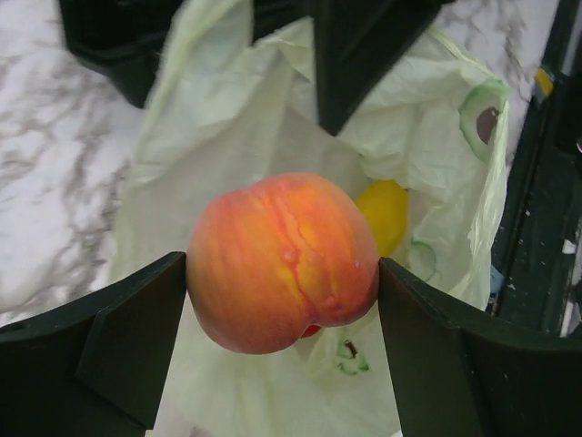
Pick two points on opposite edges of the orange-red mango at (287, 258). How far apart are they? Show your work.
Real size ~ 7.3 cm
Edge pixels: (189, 296), (369, 227)
Size in pixels = sqrt((369 - 189)**2 + (296 - 227)**2) = 193 px
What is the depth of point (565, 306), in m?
0.371
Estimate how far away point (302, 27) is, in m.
0.173
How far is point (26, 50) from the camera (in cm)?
46.3
